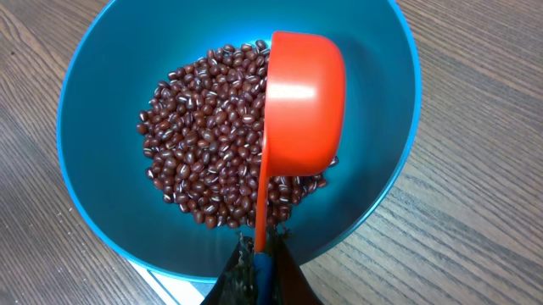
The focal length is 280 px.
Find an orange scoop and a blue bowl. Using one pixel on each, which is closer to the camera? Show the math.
Orange scoop: pixel (304, 108), depth ≈ 9.7 cm
Blue bowl: pixel (148, 36), depth ≈ 16.9 cm
Comparison: 9.7 < 16.9
Closer: orange scoop
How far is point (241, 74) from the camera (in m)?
0.180
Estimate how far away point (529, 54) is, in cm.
20.6
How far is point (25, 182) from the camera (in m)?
0.249
